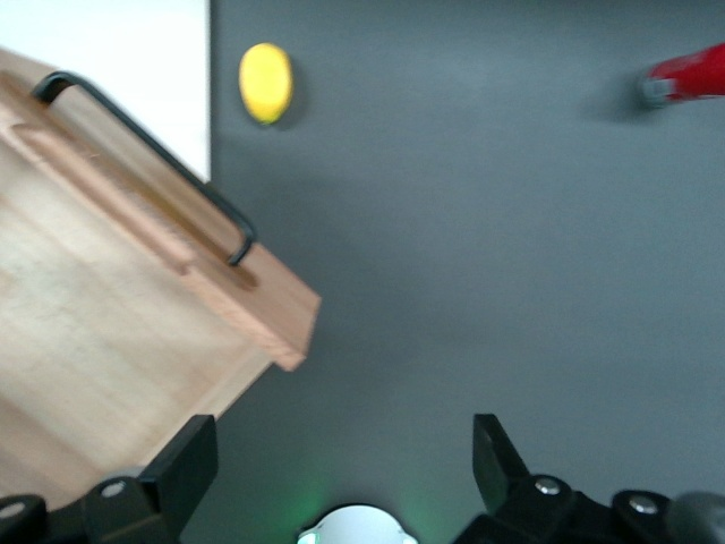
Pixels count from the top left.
Operator: Set the gripper width for the yellow lemon: how wide is it? Say it as you would aloud.
Robot: fifty-nine millimetres
Operator: What's the as-the-crow-flies distance from the handle seen at (57, 82) to the yellow lemon seen at (265, 67)? Say it as you would aloud.
Robot: two hundred sixty millimetres
Operator: Where along the depth axis is the handle seen at (57, 82), counting from the camera? Say it as you would aloud.
Robot: two hundred sixty-one millimetres
